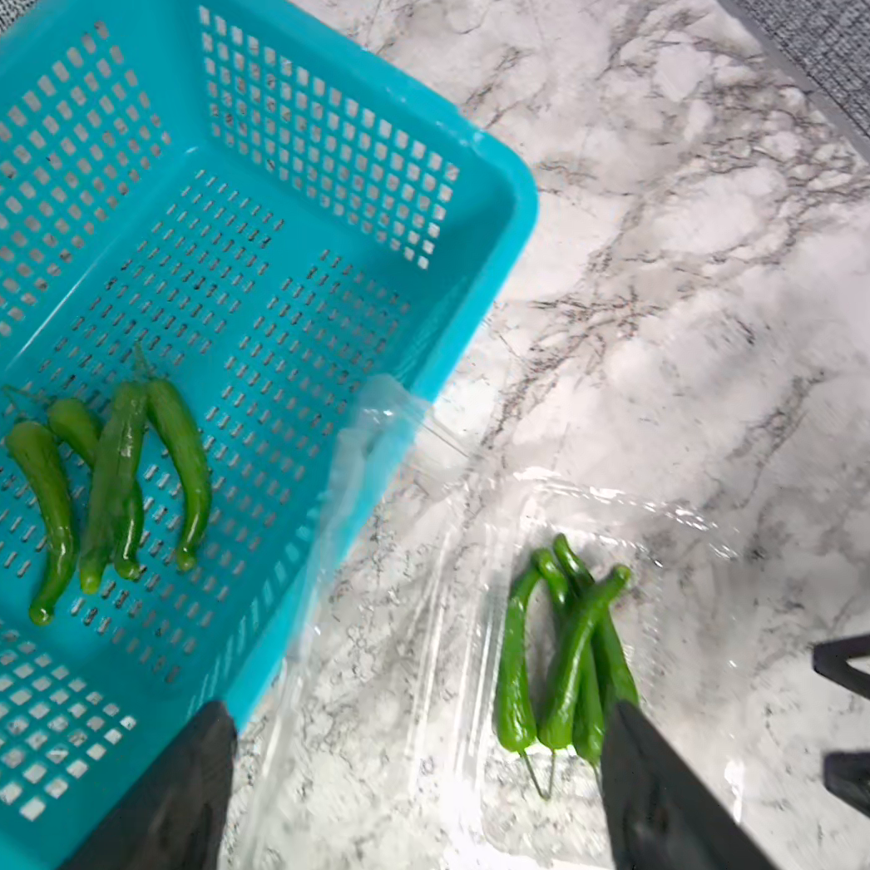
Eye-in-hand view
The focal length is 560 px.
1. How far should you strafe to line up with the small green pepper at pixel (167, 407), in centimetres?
Maybe 13.0 centimeters left.
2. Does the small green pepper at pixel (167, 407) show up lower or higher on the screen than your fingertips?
The small green pepper at pixel (167, 407) is higher in the picture.
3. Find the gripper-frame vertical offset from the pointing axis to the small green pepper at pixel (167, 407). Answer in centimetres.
It's 5.1 centimeters down.
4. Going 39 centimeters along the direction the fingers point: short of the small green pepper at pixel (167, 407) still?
no
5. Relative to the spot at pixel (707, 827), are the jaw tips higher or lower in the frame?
The jaw tips are higher in the frame.
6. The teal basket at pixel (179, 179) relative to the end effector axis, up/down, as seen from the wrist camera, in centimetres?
You need 4.9 centimeters up.
